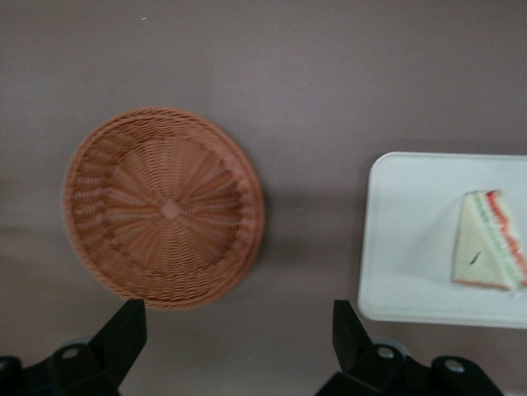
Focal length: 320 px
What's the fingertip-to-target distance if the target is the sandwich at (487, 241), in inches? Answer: 17.0
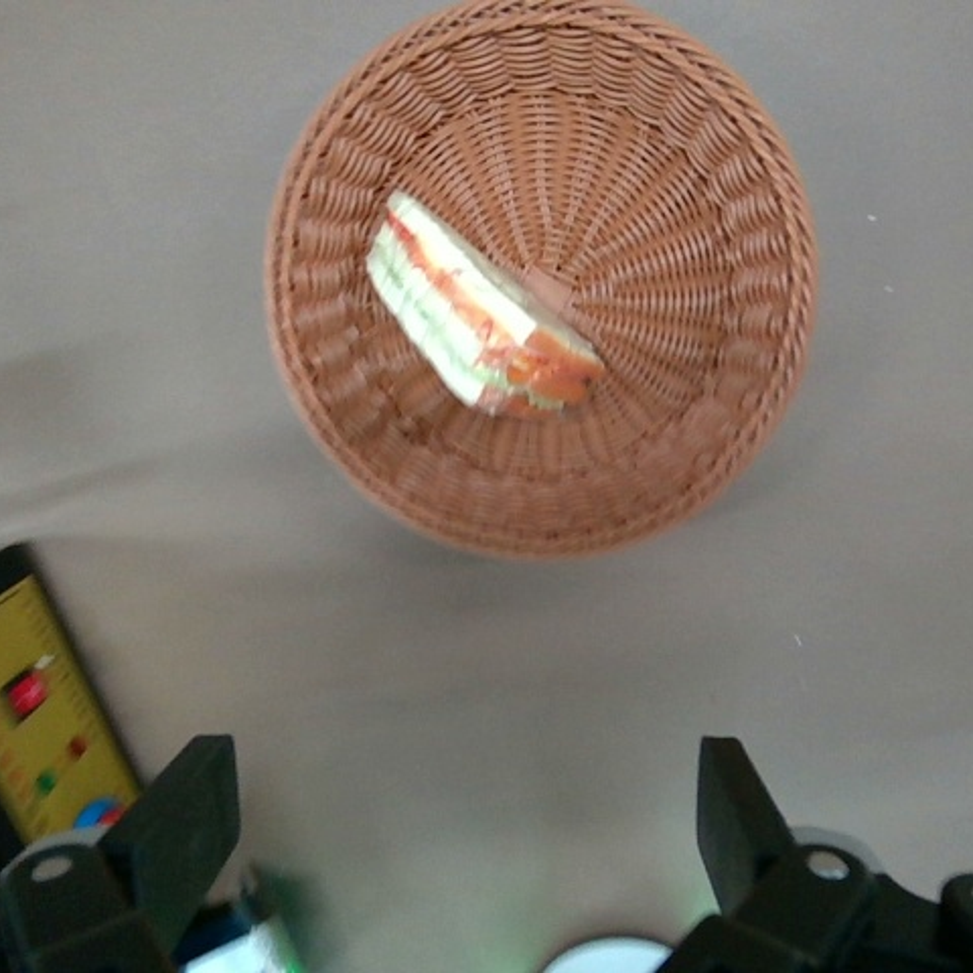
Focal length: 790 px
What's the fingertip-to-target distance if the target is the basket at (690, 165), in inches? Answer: 14.7
